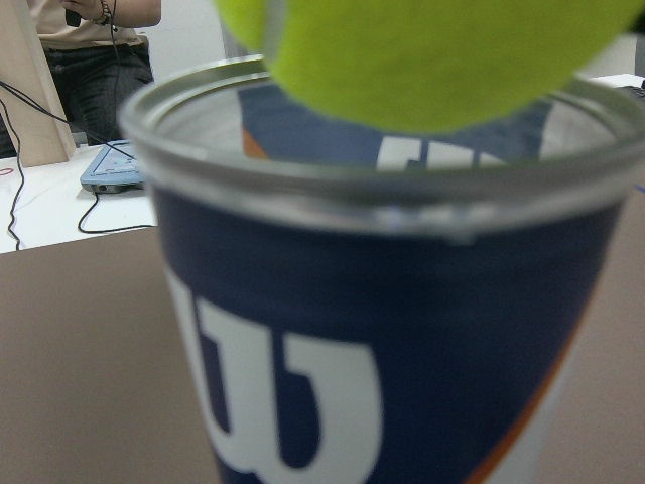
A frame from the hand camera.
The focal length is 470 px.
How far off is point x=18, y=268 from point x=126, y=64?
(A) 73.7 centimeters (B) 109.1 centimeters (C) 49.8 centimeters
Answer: B
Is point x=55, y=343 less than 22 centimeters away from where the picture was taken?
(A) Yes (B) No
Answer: B
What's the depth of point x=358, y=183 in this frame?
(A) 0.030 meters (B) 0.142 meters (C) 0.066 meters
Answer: B
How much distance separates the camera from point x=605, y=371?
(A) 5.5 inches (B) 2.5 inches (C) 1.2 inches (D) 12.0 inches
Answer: D
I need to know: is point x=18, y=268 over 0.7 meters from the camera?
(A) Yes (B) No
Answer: B
